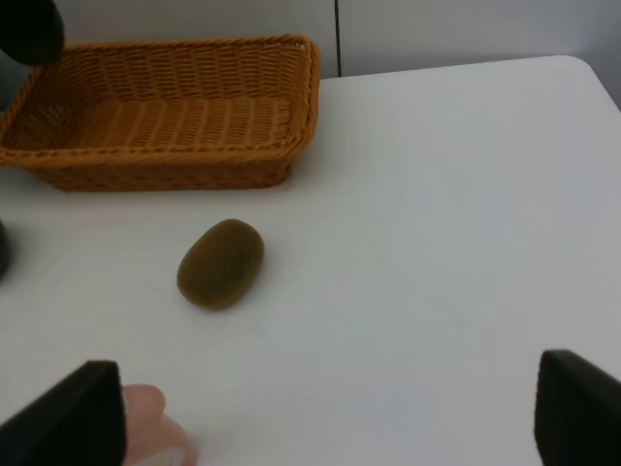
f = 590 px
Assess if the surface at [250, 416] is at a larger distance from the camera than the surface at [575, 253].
no
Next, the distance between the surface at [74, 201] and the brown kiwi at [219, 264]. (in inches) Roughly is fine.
8 inches
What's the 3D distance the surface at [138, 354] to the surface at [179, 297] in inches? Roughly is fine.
2 inches
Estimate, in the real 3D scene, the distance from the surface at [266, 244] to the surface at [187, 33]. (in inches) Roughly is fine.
12 inches
